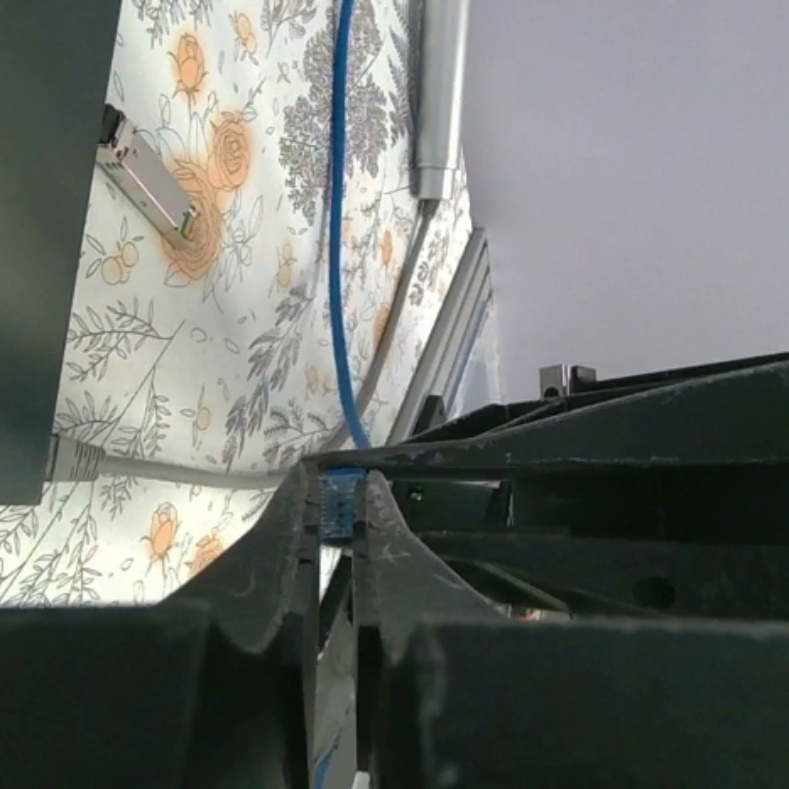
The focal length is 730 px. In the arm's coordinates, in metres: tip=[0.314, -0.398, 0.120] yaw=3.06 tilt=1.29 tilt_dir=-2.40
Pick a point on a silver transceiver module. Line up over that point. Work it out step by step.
Silver transceiver module: pixel (129, 163)
Going straight down, the gripper lands at: (35, 453)
Offset right in the image ≈ 0.051 m
Offset up in the image ≈ 0.082 m
Image right, in the arm's axes = (cos(yaw), sin(yaw)) = (cos(3.06), sin(3.06)) = (-0.997, 0.082)
Image up, in the arm's axes = (-sin(yaw), cos(yaw)) = (-0.082, -0.997)
Move = offset right × image right + offset up × image up = 0.051 × (-0.997, 0.082) + 0.082 × (-0.082, -0.997) = (-0.058, -0.078) m
Target = tip + move = (0.314, -0.398) + (-0.058, -0.078) = (0.256, -0.476) m
Length of the move = √((-0.058)² + (-0.078)²) = 0.097 m
Already lined up (within 0.02 m)? 0.097 ≥ 0.02, so no
